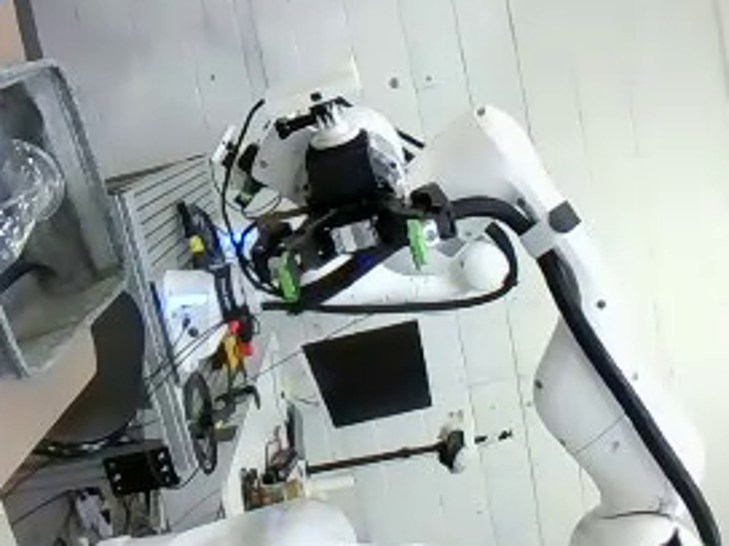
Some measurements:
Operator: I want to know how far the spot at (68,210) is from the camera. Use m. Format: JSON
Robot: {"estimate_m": 0.88}
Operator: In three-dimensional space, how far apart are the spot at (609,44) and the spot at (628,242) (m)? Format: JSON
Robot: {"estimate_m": 0.71}
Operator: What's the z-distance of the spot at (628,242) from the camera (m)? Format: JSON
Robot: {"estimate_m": 3.45}
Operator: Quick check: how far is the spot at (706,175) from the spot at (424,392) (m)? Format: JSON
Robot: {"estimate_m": 1.35}
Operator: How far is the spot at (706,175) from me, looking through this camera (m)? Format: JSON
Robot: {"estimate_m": 3.39}
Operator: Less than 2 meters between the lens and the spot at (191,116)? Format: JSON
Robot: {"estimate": false}
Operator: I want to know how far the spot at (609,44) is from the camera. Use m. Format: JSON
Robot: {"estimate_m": 3.32}
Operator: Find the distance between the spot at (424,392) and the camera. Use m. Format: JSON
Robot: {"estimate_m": 2.97}
